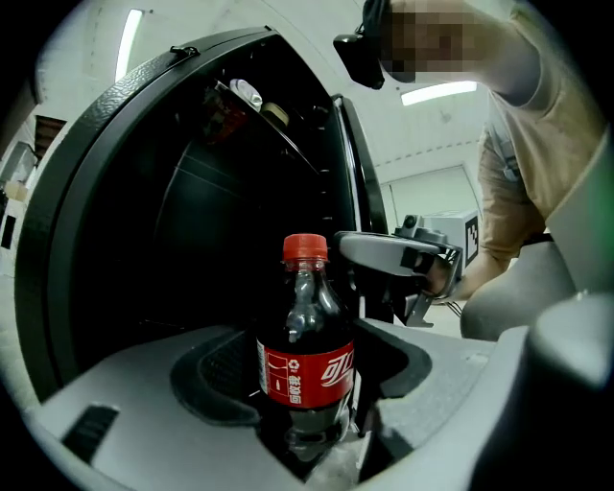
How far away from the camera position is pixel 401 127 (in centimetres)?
197.5

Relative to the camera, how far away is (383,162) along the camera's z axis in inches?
116.75

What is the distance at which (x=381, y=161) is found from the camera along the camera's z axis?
2934mm
